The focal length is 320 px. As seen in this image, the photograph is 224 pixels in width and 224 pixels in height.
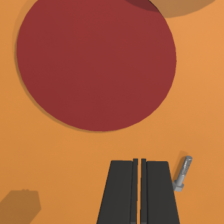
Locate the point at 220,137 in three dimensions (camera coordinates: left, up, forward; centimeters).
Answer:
(-7.5, -1.7, 21.2)

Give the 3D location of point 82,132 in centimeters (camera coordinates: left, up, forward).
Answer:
(2.0, -1.4, 21.8)

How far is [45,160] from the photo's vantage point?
0.231 meters

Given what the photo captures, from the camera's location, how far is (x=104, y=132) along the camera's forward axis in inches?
8.51

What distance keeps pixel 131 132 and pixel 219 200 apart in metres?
0.093

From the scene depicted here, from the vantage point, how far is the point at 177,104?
0.664 feet

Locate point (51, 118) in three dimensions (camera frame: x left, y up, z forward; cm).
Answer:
(3.9, -0.4, 21.4)

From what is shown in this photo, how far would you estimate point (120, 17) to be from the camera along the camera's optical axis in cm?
17.5

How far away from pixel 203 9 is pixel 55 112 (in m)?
0.109

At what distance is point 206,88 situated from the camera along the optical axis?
7.71 inches

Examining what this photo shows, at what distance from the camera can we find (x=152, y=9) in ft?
0.563

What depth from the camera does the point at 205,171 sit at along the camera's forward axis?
227 mm

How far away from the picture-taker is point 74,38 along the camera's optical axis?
0.599 ft

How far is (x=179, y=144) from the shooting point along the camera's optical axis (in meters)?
0.217
